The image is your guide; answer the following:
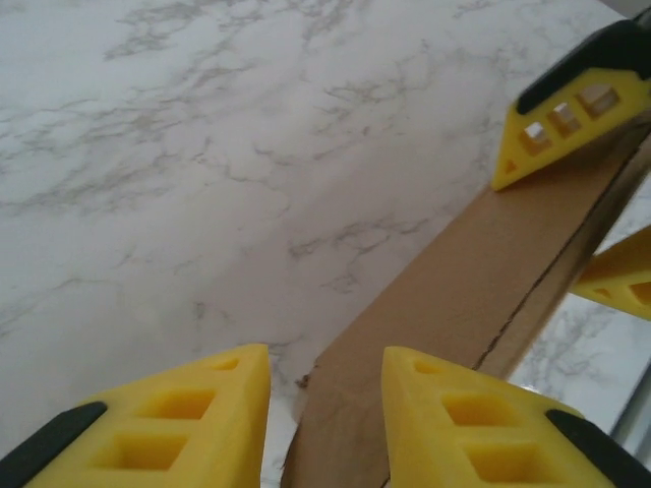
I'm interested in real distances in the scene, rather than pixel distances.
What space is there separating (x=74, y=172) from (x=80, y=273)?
0.092m

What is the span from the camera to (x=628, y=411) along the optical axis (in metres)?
0.301

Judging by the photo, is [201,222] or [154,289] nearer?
[154,289]

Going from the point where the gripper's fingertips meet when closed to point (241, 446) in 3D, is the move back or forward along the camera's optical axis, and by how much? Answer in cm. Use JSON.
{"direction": "back", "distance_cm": 2.4}

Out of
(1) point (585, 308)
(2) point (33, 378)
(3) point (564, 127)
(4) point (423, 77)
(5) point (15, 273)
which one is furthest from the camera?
(4) point (423, 77)

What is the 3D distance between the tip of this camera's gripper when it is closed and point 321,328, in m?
0.207

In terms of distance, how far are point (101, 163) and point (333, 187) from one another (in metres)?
0.198

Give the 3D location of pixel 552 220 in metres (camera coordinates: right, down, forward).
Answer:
(0.086, -0.008, 0.149)

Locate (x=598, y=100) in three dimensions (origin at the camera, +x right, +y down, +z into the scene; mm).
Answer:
(89, -46, 128)

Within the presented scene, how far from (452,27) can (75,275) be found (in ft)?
1.541

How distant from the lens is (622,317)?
334 mm

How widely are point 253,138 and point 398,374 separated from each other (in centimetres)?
31.8

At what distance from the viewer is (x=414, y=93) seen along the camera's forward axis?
1.359 ft

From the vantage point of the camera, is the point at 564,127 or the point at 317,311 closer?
the point at 564,127

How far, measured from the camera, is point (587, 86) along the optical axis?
0.410 feet

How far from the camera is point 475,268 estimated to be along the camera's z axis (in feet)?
0.467

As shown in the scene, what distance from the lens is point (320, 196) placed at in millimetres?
347

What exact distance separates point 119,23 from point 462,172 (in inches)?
14.85

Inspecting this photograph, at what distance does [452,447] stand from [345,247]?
0.276m

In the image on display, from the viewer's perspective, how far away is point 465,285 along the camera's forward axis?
13.8cm

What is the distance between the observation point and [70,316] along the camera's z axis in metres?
0.281

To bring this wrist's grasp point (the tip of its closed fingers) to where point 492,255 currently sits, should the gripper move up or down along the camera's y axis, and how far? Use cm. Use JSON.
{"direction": "up", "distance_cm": 2.5}

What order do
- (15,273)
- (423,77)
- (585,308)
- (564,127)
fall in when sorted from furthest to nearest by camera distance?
(423,77), (585,308), (15,273), (564,127)

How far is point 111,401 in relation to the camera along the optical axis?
6.6cm

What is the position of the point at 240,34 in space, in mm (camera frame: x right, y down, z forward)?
(-89, -221, 419)

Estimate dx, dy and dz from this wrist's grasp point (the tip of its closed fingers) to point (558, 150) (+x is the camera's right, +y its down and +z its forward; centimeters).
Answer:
(8.2, -6.2, 4.5)

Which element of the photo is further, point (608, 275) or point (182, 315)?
point (182, 315)
